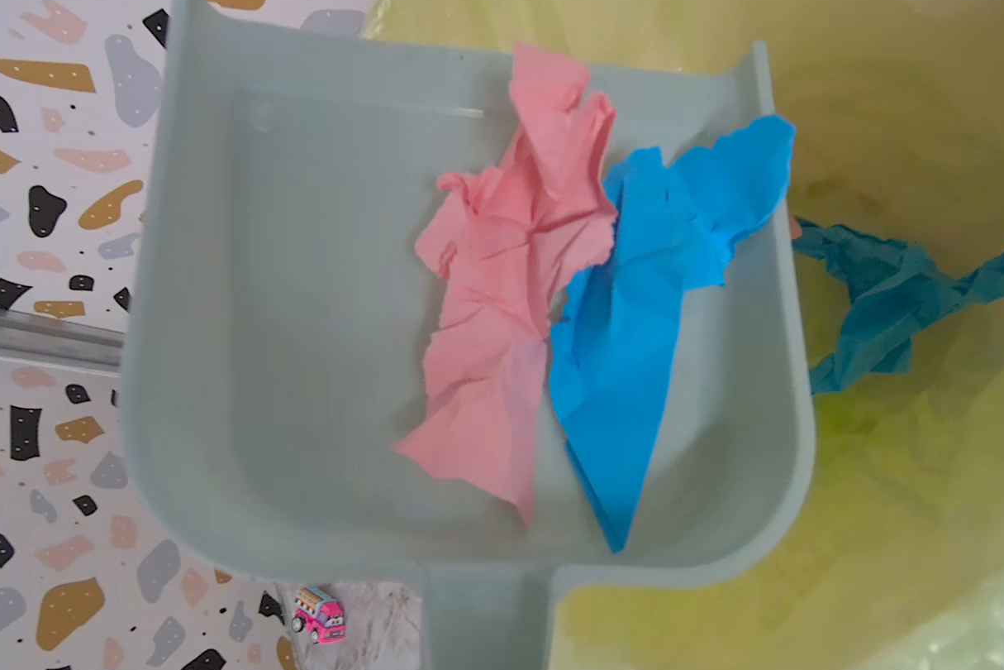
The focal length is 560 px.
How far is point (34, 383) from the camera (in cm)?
53.9
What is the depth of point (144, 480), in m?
0.088
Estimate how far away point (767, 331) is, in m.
0.119
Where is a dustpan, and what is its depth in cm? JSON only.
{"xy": [311, 134], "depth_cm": 13.1}
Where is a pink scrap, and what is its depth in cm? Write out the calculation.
Location: (521, 227)
Edges: (445, 478), (569, 57)
Size in the image = sqrt((569 - 445)**2 + (478 - 57)**2) = 439 px
True size ~ 10.3 cm
Depth = focal length * true size / size in the image = 560 * 10.3 / 439 = 13.1 cm
